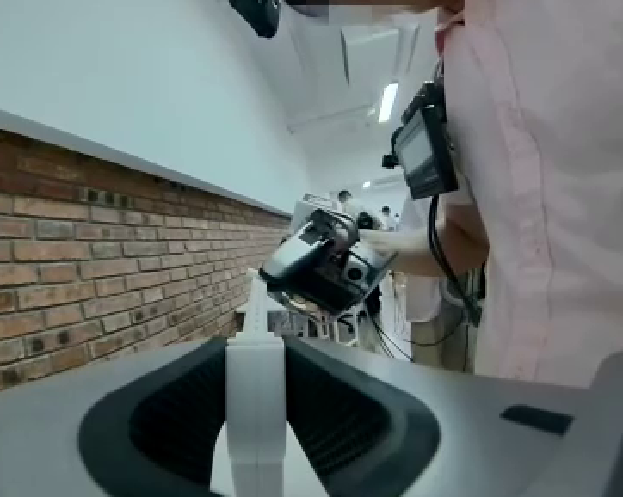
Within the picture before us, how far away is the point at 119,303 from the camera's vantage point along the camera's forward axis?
682 millimetres

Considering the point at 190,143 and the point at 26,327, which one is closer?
the point at 26,327

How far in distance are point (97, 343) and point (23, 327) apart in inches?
9.09

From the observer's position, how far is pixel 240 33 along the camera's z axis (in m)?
1.83

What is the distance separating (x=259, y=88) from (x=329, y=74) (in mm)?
1038

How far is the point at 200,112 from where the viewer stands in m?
1.05

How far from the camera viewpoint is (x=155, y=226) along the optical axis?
2.926 ft

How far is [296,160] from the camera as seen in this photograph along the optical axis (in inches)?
139.81

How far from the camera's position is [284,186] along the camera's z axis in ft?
8.49

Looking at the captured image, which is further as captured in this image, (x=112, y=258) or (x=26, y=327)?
(x=112, y=258)

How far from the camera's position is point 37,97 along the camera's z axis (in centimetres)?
29.8

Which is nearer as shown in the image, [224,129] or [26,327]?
[26,327]

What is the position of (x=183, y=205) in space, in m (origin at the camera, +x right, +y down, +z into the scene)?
(-0.593, -0.194, 1.091)

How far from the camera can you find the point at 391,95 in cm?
333.2

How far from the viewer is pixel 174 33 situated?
0.84 metres

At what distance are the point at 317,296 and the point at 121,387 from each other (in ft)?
0.91

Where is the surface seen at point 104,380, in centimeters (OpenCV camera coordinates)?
(-5.9, 4.3, 5.9)

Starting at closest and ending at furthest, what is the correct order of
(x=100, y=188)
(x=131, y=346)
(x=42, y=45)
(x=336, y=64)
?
(x=42, y=45) → (x=100, y=188) → (x=131, y=346) → (x=336, y=64)

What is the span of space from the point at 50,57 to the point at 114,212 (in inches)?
20.13

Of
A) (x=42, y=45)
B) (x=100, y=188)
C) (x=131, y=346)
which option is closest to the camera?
(x=42, y=45)

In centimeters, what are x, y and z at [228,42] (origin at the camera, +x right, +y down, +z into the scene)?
(-57.5, -158.8, 153.5)

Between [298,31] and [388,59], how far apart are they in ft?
4.01

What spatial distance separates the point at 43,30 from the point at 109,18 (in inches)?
11.65
